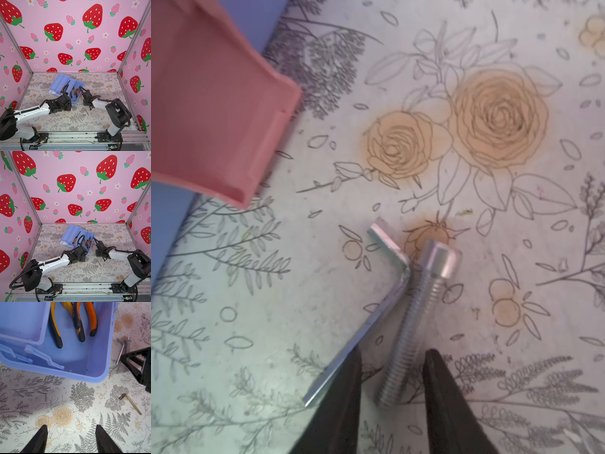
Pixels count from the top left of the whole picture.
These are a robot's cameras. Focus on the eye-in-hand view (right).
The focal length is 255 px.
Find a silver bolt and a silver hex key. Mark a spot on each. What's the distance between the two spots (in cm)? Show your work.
Silver bolt: at (417, 310), depth ~ 9.8 cm
Silver hex key: at (373, 322), depth ~ 10.0 cm
Offset across the image ~ 1.8 cm
Depth offset = 10.0 - 9.8 = 0.2 cm
Total distance = sqrt(offset across the image**2 + depth offset**2) = sqrt(1.8**2 + 0.2**2) = 1.8 cm
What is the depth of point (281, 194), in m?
0.104
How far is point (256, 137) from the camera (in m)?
0.093
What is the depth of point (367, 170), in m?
0.104
